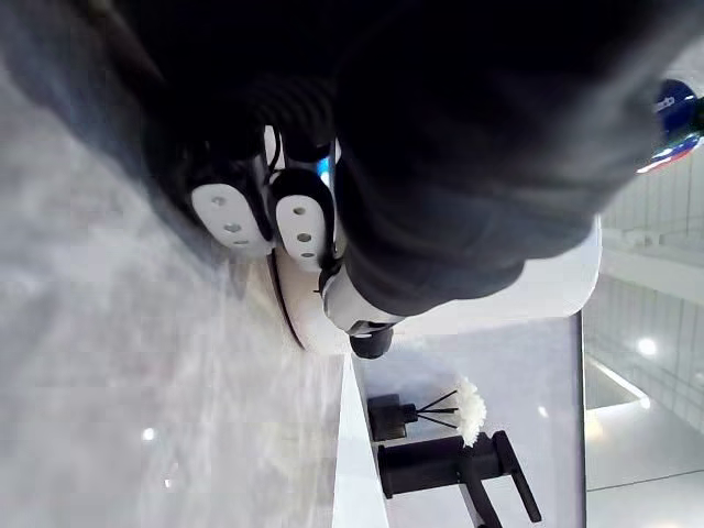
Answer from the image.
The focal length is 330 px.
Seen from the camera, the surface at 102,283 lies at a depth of 7.2 cm.
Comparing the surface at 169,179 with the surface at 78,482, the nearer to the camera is the surface at 78,482.
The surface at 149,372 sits 8.3 cm from the camera.
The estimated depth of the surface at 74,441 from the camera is 6.5 cm.
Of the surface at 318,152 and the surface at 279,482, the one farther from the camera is the surface at 279,482.
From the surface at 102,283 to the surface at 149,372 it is 2.5 cm.
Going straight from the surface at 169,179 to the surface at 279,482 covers 13.8 cm.
